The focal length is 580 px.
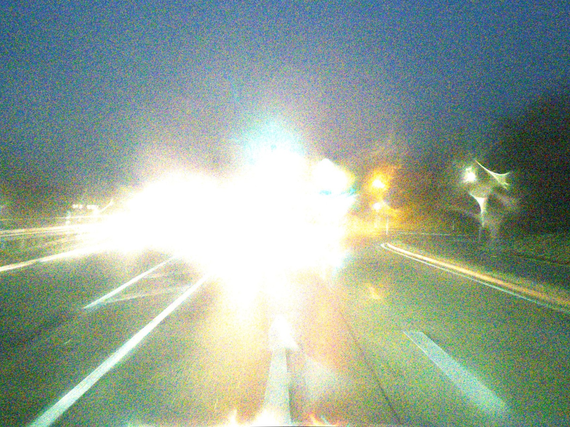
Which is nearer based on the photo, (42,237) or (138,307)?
(138,307)

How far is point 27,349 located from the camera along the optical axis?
20.8 feet

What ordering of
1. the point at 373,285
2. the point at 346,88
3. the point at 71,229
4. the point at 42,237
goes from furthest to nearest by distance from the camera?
the point at 346,88, the point at 71,229, the point at 42,237, the point at 373,285

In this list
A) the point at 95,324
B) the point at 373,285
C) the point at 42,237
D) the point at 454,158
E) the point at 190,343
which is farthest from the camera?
the point at 454,158

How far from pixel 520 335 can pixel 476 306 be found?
2256 mm

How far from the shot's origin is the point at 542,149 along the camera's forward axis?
2524 inches

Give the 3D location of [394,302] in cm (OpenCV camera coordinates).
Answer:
(188, 146, 980)

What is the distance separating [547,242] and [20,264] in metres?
20.2

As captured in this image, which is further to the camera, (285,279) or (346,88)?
(346,88)

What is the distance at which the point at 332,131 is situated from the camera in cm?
4354

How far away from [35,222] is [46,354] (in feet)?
53.4

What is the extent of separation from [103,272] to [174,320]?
649 cm

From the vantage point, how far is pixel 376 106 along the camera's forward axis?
141ft

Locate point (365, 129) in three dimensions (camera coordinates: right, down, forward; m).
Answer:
(6.05, -6.03, 43.27)

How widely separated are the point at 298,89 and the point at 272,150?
15.6 ft

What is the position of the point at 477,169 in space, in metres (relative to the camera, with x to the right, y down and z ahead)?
(11.51, -2.48, 34.09)

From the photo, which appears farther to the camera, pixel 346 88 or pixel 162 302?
pixel 346 88

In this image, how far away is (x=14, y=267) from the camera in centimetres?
1408

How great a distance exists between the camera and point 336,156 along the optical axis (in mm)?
43702

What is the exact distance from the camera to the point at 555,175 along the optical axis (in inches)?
2396

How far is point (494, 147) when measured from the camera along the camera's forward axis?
110ft

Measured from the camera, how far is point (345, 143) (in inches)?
1715

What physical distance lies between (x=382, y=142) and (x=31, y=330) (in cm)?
3772
